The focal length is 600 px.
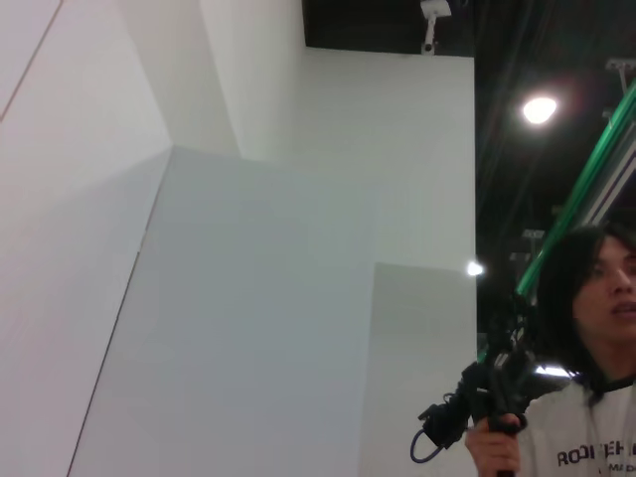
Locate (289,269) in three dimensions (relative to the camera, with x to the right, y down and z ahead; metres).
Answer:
(-0.037, 0.047, 1.013)

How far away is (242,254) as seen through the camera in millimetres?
1025

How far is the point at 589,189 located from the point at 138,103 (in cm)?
302.1

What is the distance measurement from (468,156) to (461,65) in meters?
0.513

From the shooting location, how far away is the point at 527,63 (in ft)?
11.765

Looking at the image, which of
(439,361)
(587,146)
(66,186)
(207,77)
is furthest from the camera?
(587,146)

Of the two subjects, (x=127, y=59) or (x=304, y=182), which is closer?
(x=127, y=59)

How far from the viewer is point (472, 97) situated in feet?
8.413

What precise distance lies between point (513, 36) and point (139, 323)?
10.388ft

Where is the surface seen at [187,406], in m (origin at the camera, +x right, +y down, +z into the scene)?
(-0.180, 0.240, 0.884)

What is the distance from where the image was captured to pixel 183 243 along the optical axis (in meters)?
1.031

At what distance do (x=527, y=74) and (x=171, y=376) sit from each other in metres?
3.340

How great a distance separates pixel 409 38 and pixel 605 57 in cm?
144.0

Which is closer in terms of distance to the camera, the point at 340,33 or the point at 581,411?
the point at 581,411

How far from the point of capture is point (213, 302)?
975 mm

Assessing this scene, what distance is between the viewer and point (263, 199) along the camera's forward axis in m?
1.089

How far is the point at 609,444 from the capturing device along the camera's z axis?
0.962m

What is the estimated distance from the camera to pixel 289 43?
2.361 meters

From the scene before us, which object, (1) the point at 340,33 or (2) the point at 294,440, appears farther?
(1) the point at 340,33

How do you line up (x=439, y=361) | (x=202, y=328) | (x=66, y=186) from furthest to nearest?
(x=439, y=361)
(x=202, y=328)
(x=66, y=186)

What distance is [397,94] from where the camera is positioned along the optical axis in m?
2.589

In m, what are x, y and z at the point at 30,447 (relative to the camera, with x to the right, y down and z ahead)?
(-0.337, 0.247, 0.733)

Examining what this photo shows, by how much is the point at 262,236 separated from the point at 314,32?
75.97 inches
